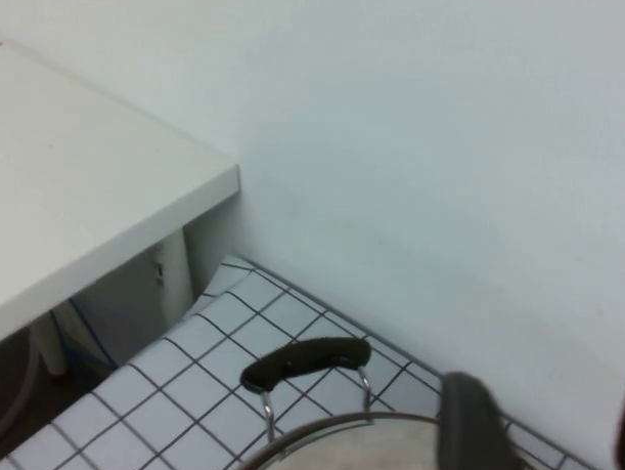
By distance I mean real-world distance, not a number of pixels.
the spot at [562, 288] to the spot at [55, 459] dist - 39.3 cm
camera depth of the white shelf at [75, 196] - 58.1 cm
